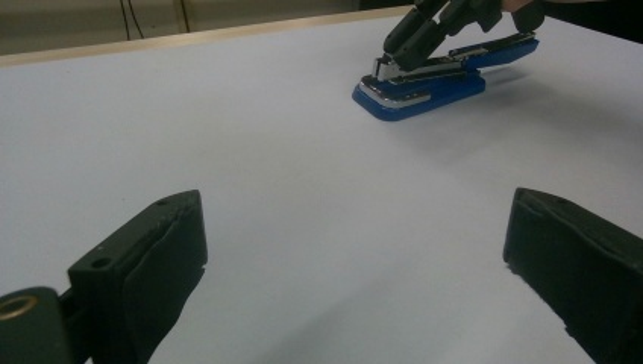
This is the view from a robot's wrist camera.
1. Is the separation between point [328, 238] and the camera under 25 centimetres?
yes
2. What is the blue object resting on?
A white tabletop
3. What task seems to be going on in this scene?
A dark robotic hand or gripper seems to be manipulating a stapler on a table.
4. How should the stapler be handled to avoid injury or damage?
Hold it by its outer body and keep clear of where the staples come out.
